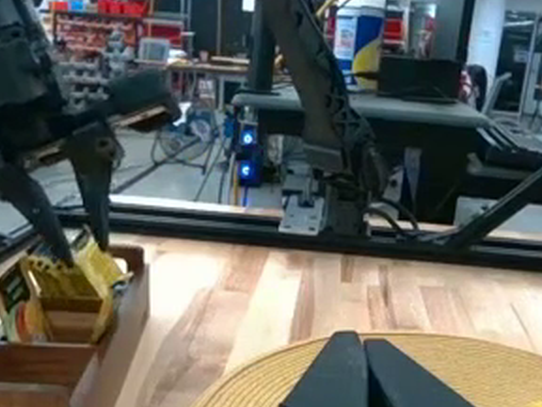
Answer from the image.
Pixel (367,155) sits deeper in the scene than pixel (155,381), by 28 cm.
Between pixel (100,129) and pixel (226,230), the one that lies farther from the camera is pixel (226,230).
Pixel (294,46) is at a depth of 66 cm.
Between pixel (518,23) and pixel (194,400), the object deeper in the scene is pixel (518,23).
